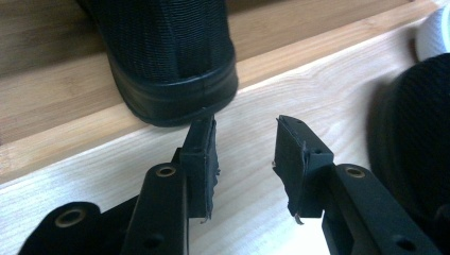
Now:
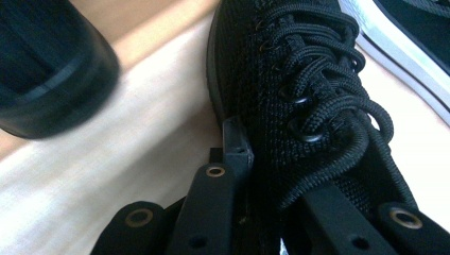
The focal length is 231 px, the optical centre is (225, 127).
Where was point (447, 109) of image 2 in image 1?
out of view
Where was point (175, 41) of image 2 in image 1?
[281, 76]
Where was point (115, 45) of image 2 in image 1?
[233, 66]
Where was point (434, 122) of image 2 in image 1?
out of view
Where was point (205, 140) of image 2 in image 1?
hidden
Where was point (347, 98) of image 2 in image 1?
out of view
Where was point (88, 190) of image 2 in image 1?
hidden
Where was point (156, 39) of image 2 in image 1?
[268, 70]
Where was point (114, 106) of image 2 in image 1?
[219, 117]
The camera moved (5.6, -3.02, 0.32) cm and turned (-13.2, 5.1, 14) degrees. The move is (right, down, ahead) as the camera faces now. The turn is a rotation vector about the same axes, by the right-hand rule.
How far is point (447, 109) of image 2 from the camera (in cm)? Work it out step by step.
Match in image 1: out of view, so can't triangulate
Depth by eye ≈ 19.1 cm
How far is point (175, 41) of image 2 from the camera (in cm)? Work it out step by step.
Match in image 1: (281, 76)
Lens distortion: small
Corrected for the turn = (281, 76) rotated by (13.2, -5.1, -14) degrees = (242, 7)
Parallax in x = 242 - 175 = 67 px
Pixels from centre = 242 - 225 = 17 px
Depth = (focal length × move right - pixels from centre × move ahead) / parallax = (231 × 5.6 - 17 × 0.32) / 67 = (1293.6 - 5.44) / 67 = 1288.16 / 67 = 19.2 cm
